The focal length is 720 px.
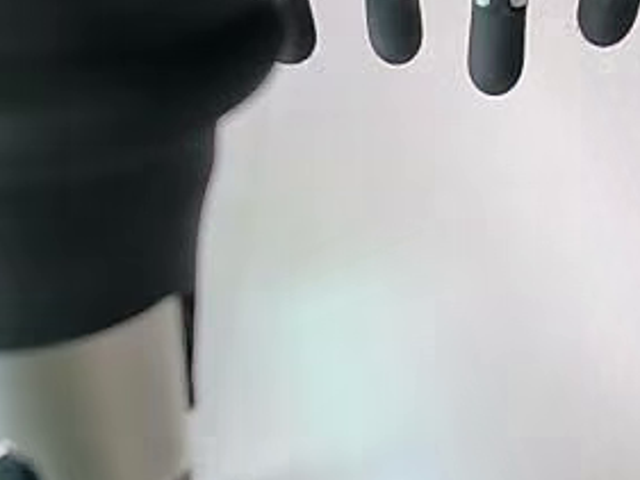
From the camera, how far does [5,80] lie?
54mm

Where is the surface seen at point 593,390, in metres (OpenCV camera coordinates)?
(0.353, 0.194, 0.902)

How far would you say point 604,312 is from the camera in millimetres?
857

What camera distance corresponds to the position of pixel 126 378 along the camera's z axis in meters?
0.067

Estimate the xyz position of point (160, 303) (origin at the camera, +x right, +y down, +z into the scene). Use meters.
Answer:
(-0.014, 0.006, 0.067)

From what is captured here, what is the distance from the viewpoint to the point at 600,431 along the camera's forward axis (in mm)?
904

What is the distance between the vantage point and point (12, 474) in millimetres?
68

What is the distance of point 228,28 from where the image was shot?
0.060 metres

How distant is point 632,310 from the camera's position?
82.6 centimetres

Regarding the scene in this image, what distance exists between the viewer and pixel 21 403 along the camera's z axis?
65 mm

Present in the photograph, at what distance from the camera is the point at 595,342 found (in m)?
0.882

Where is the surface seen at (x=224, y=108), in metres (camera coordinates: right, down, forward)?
(-0.008, -0.011, 0.062)
